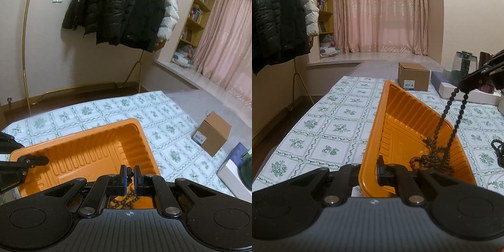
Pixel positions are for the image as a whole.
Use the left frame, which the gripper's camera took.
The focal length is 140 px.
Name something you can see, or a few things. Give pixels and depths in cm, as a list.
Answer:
- white jacket [167, 18]: 81.7 cm

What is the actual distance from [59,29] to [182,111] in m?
1.195

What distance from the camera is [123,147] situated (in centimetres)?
34.1

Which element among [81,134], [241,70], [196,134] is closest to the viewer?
[81,134]

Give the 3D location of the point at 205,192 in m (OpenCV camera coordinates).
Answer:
(0.044, 0.037, 0.065)

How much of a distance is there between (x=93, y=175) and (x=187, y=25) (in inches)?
90.09

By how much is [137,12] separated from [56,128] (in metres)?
0.836

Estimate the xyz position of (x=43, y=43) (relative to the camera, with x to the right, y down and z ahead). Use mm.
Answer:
(-720, -730, 976)

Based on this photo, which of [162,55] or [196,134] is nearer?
[196,134]

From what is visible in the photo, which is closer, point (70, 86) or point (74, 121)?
point (74, 121)

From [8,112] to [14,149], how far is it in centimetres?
138.5

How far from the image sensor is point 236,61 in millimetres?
1387

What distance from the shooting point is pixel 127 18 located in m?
0.705

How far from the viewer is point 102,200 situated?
0.063 m

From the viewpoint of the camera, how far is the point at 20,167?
160 mm

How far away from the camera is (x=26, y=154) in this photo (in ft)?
0.620

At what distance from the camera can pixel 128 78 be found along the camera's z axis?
1757mm

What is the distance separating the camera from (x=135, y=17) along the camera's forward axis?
0.726 metres
